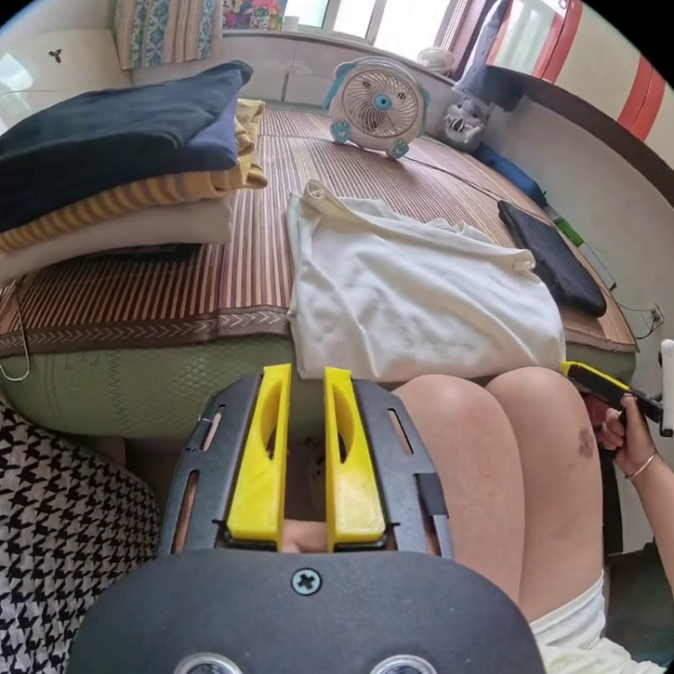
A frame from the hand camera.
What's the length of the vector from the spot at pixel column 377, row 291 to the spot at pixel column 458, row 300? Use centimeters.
Roughly 13.2 centimetres
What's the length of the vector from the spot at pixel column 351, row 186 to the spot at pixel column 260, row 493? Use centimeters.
Roughly 55.7 centimetres
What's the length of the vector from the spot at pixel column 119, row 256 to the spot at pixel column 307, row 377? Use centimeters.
Roughly 29.9 centimetres
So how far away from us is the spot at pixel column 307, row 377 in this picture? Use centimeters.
Roughly 24.5 centimetres
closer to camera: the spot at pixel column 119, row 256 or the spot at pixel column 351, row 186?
The spot at pixel column 119, row 256
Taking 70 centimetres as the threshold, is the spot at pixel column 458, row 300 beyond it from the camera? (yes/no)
No
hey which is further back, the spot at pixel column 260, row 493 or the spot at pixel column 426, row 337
The spot at pixel column 426, row 337
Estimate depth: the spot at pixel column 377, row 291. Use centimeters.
Roughly 32.3 centimetres
